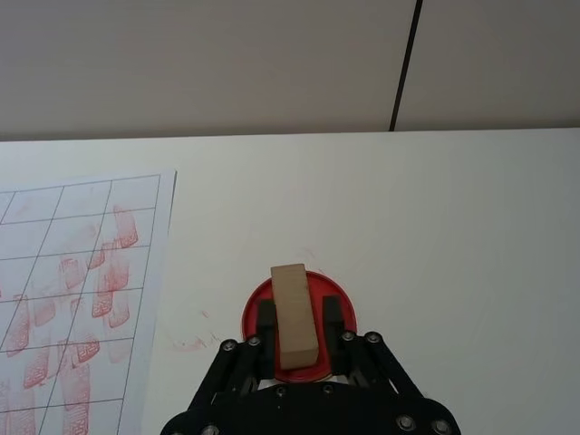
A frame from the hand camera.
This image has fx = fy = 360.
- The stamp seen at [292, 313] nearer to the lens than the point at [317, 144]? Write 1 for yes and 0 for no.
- 1
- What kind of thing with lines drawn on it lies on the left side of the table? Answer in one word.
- Paper
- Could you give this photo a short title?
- Gripper with wooden block and red marks
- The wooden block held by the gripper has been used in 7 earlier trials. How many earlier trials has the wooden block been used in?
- 7 trials
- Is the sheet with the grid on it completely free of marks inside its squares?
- No, many of its squares have red smudges.
